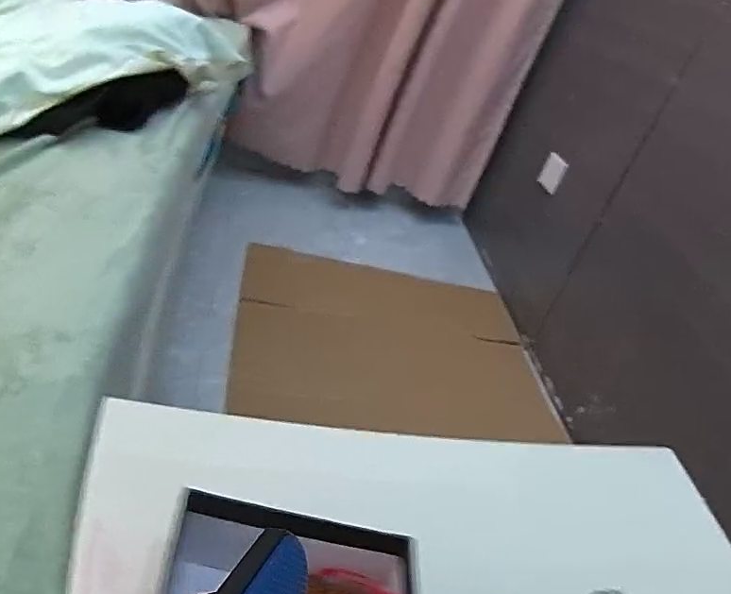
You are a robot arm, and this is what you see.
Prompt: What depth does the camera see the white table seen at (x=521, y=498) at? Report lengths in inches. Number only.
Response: 14.1

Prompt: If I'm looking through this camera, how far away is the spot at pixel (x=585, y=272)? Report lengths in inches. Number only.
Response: 47.1

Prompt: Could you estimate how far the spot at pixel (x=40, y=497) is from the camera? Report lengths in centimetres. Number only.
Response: 27.0

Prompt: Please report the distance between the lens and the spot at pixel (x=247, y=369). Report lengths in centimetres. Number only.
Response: 106.6

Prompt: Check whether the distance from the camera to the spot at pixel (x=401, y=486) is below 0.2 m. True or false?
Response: False.

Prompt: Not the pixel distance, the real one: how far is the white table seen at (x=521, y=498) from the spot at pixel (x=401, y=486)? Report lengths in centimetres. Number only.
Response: 8.4

